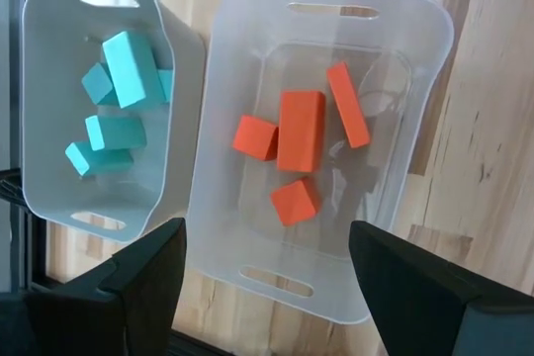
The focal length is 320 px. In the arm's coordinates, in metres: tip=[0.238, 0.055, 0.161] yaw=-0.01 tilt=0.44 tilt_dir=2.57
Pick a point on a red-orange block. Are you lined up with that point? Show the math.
Red-orange block: at (257, 133)
Spot straight below the gripper: (338, 179)
Error right in the image ≈ -0.060 m
Error up in the image ≈ 0.039 m
Image right, in the arm's axes = (cos(yaw), sin(yaw)) = (cos(-0.01), sin(-0.01)) = (1.000, -0.010)
Image up, in the arm's axes = (-sin(yaw), cos(yaw)) = (0.010, 1.000)
Move = error right × image right + error up × image up = -0.060 × (1.000, -0.010) + 0.039 × (0.010, 1.000) = (-0.060, 0.040) m
Goal = tip + move = (0.238, 0.055) + (-0.060, 0.040) = (0.178, 0.095) m
Length of the move = √((-0.060)² + 0.040²) = 0.072 m
Lined up (within 0.02 m)? 0.072 ≥ 0.02, so no
